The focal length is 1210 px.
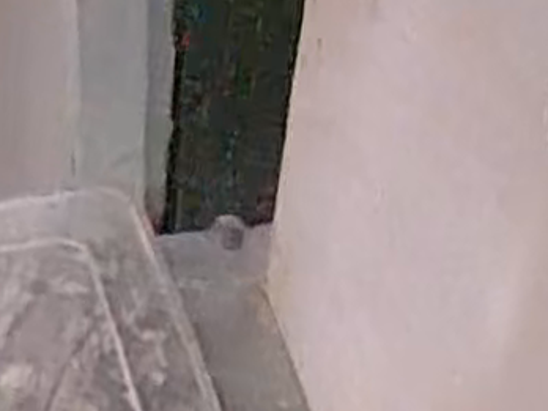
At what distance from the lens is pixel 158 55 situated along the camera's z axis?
1150mm

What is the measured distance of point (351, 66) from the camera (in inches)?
29.29

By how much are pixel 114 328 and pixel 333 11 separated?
29.4 cm

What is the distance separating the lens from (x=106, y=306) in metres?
0.876

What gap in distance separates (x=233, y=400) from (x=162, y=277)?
13.3 cm

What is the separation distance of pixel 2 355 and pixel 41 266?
0.088 meters

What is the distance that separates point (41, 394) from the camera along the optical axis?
816mm

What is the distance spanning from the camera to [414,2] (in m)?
0.679

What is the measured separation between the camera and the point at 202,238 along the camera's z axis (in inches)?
37.67

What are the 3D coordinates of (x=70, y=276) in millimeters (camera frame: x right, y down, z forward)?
(-152, 53, 889)

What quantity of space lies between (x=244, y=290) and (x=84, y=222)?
0.140 meters

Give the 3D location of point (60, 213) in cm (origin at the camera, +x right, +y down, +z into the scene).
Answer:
(-17.0, 0.6, 95.4)

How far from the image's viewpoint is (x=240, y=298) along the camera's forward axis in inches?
36.63

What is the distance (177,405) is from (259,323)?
4.14 inches

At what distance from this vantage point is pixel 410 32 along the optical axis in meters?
0.697

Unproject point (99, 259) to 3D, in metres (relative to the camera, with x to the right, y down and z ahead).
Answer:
(-0.132, 0.040, 0.907)

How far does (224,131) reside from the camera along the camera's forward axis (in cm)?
116.2
